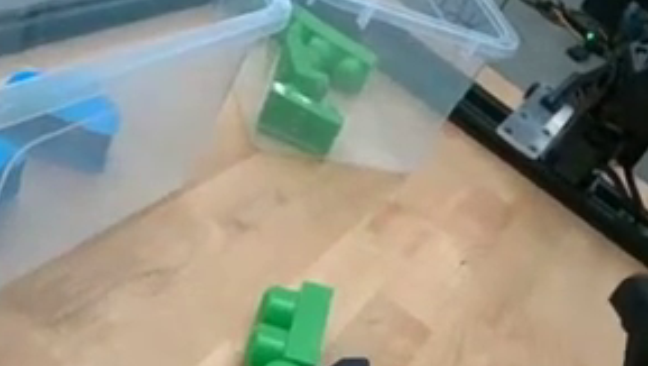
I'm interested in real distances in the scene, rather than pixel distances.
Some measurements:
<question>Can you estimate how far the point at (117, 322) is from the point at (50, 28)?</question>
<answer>Looks like 23.1 centimeters.</answer>
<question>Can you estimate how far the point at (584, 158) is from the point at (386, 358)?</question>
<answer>Looks like 35.7 centimeters.</answer>
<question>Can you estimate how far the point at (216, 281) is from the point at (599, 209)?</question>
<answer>Looks like 43.0 centimeters.</answer>
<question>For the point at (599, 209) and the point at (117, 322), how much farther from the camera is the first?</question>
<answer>That's about 30.1 centimeters.</answer>
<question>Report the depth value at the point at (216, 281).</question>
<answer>Around 46.8 centimeters.</answer>
